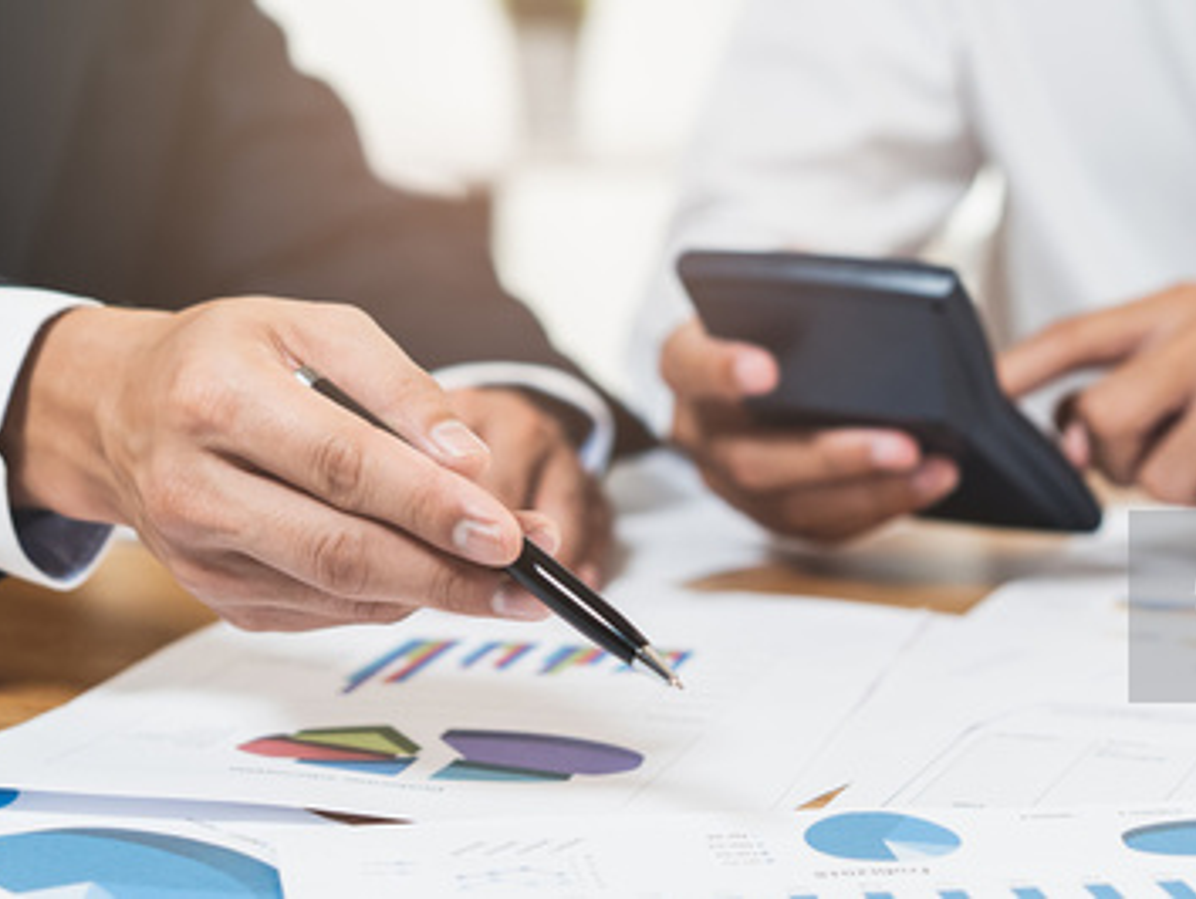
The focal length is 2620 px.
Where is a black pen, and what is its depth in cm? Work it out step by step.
Location: (542, 572)
Edge pixels: (302, 366), (684, 687)
Span in pixels = √((684 - 302)² + (687 - 366)²) = 499 px
True span ≈ 13.0 cm
Depth = focal length · true span / span in pixels = 2620 · 13.0 / 499 = 68.3 cm
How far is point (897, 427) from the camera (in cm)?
98.7
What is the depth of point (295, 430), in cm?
68.8
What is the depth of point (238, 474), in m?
0.707
